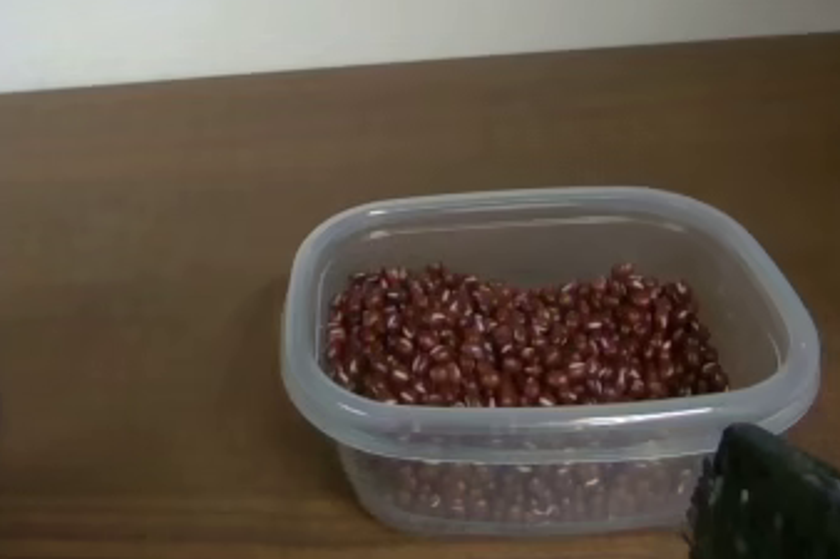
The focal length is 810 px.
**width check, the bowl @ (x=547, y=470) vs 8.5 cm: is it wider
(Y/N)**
Y

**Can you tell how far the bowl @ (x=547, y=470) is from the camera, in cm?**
That's 23.6 cm.

